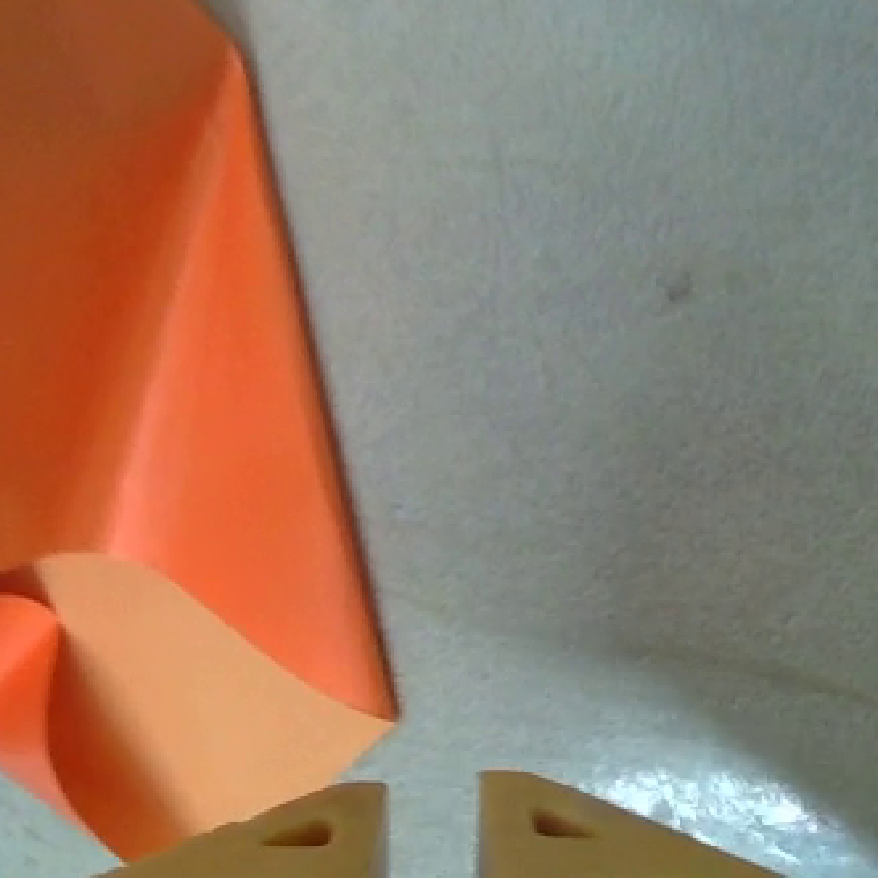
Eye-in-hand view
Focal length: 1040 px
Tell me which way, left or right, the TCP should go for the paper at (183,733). left
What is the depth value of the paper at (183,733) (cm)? I'd estimate 15.5 cm.
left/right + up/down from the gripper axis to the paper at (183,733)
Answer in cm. The gripper should go 3.8 cm to the left and 3.5 cm down.
